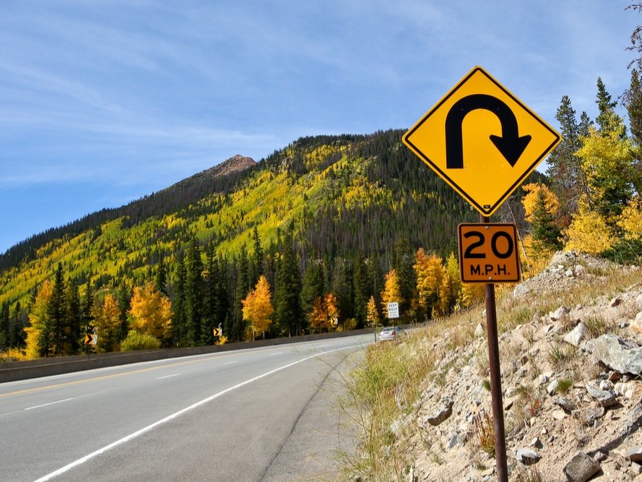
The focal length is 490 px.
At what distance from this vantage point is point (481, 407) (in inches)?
196

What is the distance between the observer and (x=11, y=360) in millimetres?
36178

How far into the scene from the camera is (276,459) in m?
6.91

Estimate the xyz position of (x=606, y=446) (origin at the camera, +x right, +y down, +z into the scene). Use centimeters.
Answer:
(205, 147, 351)

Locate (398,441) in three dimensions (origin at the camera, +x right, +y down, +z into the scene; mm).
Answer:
(929, 2389, 5816)

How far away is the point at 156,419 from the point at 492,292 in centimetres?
836

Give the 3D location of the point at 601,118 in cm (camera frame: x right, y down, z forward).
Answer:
(2034, -889, 3536)

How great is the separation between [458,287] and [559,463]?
78393 mm

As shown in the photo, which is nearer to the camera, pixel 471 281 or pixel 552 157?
pixel 471 281

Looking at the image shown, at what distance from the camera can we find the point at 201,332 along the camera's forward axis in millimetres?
78143

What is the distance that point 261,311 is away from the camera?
7757cm

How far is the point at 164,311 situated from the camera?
73960 millimetres

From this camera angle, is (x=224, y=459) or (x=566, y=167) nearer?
(x=224, y=459)

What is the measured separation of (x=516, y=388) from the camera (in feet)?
15.9

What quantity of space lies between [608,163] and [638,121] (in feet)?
20.3

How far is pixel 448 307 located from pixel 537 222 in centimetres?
3188

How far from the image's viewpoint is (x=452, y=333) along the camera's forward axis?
905 centimetres

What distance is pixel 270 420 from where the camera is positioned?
9689 mm

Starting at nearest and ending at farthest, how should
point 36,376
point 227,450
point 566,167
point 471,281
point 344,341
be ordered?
point 471,281, point 227,450, point 36,376, point 566,167, point 344,341

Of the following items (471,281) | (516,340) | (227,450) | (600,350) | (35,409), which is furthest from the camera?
(35,409)

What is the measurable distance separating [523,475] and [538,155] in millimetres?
2459

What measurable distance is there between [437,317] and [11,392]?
14000 millimetres

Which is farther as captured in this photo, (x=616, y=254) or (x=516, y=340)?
(x=616, y=254)
